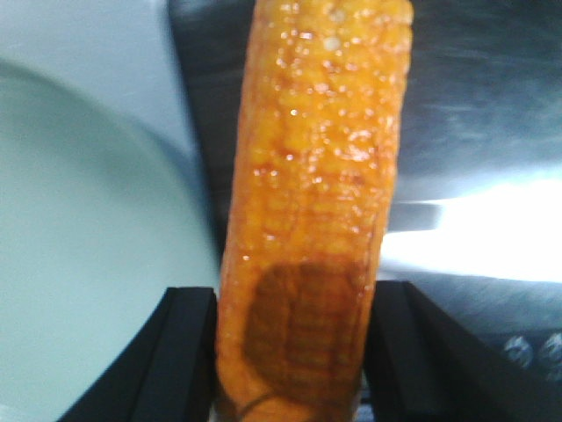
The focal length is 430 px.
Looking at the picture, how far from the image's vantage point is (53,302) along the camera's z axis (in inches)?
8.12

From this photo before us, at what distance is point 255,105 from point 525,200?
4.22 inches

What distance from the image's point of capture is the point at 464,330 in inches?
3.39

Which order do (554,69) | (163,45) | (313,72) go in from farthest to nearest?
(163,45) > (554,69) > (313,72)

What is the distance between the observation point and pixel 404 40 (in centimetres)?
9.1

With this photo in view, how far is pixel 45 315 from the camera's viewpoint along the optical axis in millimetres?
208

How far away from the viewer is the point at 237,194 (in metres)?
0.09

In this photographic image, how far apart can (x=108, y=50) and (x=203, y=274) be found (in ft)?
0.32

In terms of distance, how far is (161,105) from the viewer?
0.552 ft

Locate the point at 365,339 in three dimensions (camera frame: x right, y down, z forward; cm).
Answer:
(1.9, 3.0, 9.3)

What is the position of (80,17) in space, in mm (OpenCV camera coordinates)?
(-77, -72, 171)

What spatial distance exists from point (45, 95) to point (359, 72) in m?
0.14

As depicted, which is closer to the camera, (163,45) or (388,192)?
(388,192)

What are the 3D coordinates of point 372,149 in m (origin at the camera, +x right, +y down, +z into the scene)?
(0.019, -0.011, 0.089)

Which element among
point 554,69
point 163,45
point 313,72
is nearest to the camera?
point 313,72

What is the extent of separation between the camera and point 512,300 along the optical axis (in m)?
0.16

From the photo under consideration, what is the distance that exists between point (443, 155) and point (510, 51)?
3.6 centimetres

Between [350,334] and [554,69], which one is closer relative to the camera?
[350,334]

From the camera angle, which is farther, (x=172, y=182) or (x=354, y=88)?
(x=172, y=182)

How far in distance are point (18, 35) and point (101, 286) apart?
11.0 cm

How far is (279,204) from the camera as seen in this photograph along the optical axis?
88 mm

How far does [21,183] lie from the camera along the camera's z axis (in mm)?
193

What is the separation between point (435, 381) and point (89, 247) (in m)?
0.16
